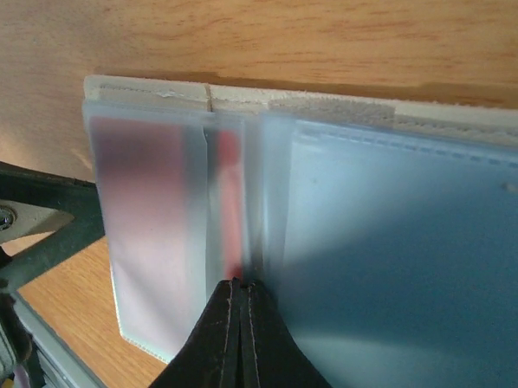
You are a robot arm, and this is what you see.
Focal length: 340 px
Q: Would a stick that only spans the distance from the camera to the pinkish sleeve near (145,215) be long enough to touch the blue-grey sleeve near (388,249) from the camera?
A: yes
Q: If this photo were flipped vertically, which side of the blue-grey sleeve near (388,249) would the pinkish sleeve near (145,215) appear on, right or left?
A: left
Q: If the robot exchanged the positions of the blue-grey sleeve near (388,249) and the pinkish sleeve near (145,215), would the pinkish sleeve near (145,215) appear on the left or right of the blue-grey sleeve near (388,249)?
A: right
